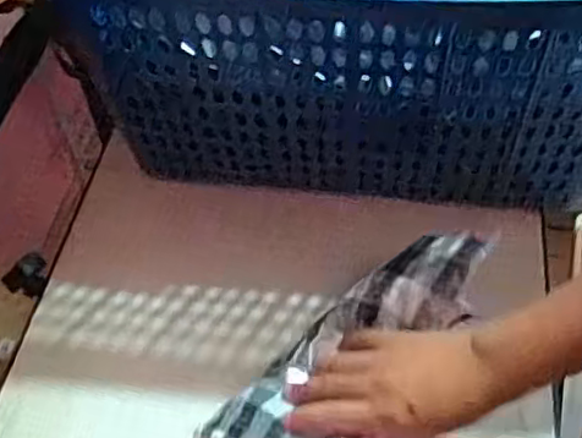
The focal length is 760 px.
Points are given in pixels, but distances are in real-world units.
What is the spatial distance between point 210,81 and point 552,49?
260 millimetres

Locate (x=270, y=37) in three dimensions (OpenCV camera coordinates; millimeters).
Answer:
(-15, -132, 542)

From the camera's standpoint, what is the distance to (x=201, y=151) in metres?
0.69

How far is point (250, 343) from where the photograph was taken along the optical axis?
0.67m

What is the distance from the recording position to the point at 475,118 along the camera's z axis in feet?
1.96

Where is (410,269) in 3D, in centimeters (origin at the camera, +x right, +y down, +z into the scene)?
(9.5, 3.9, 61.6)

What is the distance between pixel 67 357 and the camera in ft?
2.17

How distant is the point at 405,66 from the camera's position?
55.4cm

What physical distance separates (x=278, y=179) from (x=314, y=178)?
1.47 inches

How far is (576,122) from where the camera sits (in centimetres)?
59.1

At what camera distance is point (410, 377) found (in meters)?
0.54

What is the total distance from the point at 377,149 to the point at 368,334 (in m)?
0.16

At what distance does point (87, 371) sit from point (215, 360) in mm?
107

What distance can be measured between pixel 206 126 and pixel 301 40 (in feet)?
0.49

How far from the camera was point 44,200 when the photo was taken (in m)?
1.29

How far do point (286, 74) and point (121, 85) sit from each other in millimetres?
145

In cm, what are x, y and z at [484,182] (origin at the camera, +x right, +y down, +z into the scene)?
(17.3, -3.4, 68.3)

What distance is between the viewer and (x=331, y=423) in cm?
55.3
